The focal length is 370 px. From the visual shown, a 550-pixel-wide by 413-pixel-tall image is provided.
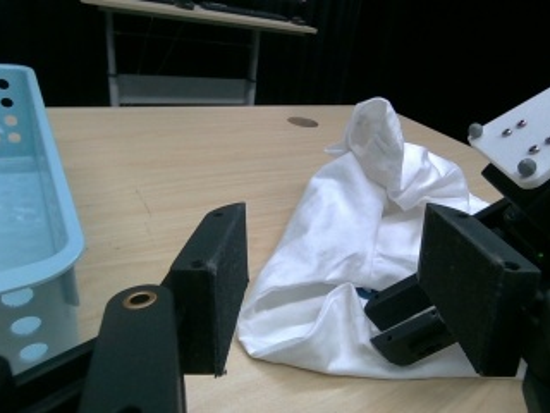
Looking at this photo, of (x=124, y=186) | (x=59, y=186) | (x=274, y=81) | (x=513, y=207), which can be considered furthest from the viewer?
(x=274, y=81)

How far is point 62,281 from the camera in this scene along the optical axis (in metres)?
0.141

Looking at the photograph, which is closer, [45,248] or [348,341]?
[348,341]

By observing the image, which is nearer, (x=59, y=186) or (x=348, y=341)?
(x=59, y=186)

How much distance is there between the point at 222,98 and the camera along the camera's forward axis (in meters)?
2.209

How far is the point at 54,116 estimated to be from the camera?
47.0 centimetres

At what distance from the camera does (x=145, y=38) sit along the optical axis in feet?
6.613

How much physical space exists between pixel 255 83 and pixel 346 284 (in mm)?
2146

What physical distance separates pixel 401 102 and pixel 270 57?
0.970 meters

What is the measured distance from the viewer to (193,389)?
18.6 centimetres

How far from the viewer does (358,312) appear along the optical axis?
0.726ft

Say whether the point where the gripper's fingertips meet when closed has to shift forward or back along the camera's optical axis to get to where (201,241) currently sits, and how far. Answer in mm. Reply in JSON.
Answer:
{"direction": "back", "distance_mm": 29}

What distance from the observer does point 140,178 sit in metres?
0.365

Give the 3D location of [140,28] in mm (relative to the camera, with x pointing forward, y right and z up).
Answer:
(1979, -698, 927)

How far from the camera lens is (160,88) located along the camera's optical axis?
6.680 feet

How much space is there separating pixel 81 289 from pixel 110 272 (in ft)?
0.066

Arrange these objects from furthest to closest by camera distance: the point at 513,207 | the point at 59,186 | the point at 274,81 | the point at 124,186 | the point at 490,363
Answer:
1. the point at 274,81
2. the point at 124,186
3. the point at 513,207
4. the point at 59,186
5. the point at 490,363

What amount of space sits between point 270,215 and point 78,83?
218.1 cm

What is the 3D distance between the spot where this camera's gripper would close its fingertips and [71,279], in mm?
101

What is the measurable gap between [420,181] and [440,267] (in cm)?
23.2

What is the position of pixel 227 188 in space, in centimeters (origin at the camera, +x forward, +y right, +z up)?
(36.9, -4.5, 1.8)

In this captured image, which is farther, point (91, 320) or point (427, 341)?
point (91, 320)

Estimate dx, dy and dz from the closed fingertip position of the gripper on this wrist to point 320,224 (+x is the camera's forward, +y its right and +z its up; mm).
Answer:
(155, 15, -7)

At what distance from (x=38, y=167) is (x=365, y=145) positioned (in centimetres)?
28.9

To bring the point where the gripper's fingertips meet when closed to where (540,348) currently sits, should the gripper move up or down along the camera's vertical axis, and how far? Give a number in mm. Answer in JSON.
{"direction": "down", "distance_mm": 19}

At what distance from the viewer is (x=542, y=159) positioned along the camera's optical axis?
14.9cm

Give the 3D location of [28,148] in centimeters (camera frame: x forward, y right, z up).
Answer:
(35.9, -22.8, 5.3)
